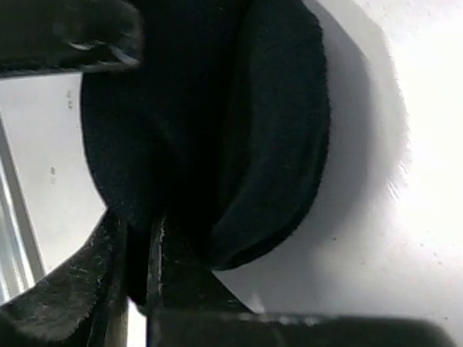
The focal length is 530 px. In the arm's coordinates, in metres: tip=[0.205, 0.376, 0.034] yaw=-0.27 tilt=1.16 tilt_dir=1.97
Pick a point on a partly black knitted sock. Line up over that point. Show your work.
Partly black knitted sock: at (208, 136)
Going straight down, the gripper lands at: (208, 205)
Offset right in the image ≈ 0.019 m
Offset up in the image ≈ 0.022 m
Image right, in the arm's axes = (cos(yaw), sin(yaw)) = (cos(-0.27), sin(-0.27)) = (0.964, -0.267)
Image up, in the arm's axes = (-sin(yaw), cos(yaw)) = (0.267, 0.964)
Move = offset right × image right + offset up × image up = 0.019 × (0.964, -0.267) + 0.022 × (0.267, 0.964) = (0.024, 0.016) m
Target = tip + move = (0.205, 0.376) + (0.024, 0.016) = (0.229, 0.392) m
Distance to move = √(0.024² + 0.016²) = 0.029 m
Already lined up (within 0.02 m)? 0.029 ≥ 0.02, so no
